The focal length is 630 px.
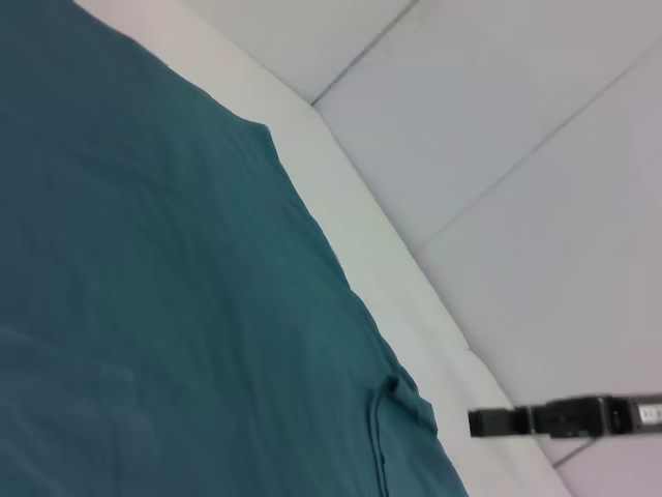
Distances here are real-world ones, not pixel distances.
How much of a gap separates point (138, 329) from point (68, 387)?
0.222ft

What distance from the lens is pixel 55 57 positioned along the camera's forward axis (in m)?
0.483

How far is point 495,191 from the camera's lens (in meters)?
0.949

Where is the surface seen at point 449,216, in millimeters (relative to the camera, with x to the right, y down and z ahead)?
(197, -56, 990)

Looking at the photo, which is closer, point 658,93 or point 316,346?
point 316,346

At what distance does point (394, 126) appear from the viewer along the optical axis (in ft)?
3.557

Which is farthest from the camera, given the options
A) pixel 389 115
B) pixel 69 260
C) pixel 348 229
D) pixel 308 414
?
pixel 389 115

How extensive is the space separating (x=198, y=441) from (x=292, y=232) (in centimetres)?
34.0

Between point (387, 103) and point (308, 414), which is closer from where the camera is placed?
point (308, 414)

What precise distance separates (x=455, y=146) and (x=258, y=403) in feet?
2.379

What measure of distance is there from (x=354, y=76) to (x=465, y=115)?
9.91 inches

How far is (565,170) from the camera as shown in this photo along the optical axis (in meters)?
0.890

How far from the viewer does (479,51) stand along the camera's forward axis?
1.012m

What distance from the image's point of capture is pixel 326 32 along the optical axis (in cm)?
109.1

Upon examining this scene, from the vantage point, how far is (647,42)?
33.77 inches

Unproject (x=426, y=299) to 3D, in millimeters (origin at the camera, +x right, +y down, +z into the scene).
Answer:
(144, 66, 887)

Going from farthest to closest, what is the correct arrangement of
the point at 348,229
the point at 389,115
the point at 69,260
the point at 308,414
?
the point at 389,115
the point at 348,229
the point at 308,414
the point at 69,260

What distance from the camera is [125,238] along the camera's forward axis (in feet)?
1.270

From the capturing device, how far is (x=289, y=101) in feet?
3.463

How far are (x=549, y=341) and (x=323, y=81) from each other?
615 mm

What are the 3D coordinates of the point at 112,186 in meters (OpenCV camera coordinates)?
(-0.140, -0.044, 0.418)

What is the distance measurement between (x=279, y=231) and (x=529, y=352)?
1.474ft

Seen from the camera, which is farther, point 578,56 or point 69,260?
point 578,56
